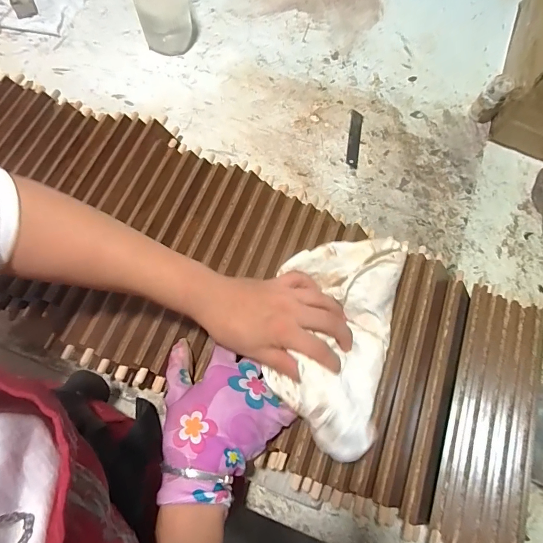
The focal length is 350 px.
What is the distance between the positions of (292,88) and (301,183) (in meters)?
0.17

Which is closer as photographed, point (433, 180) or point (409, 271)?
point (409, 271)

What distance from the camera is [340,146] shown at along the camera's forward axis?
50.7cm

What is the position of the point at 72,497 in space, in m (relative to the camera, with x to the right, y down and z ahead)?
(-0.115, 0.131, 0.202)

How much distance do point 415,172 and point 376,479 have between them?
391 mm

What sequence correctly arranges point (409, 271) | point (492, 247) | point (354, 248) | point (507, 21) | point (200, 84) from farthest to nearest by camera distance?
point (507, 21) > point (200, 84) > point (492, 247) > point (409, 271) > point (354, 248)

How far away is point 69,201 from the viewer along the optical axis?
29.3 centimetres

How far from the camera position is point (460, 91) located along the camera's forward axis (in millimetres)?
549

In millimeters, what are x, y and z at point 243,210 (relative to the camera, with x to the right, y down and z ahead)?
(-34, -73, 419)

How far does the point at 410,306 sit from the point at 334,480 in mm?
196

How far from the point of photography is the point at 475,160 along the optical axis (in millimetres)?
505

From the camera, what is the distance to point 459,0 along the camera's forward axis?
23.81 inches

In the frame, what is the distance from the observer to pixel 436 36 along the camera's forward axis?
58.4 centimetres

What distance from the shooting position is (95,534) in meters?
0.20

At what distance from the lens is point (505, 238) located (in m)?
0.49

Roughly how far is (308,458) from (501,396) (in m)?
0.22

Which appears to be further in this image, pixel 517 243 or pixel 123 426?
pixel 517 243

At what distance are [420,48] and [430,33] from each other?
0.128 ft

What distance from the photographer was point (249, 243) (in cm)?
40.7

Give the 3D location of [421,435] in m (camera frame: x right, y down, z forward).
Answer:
(0.157, 0.171, 0.364)

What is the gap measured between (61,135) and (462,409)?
57.9cm

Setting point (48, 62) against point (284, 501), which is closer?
point (284, 501)

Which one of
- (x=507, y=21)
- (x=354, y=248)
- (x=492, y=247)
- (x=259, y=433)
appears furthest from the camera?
(x=507, y=21)
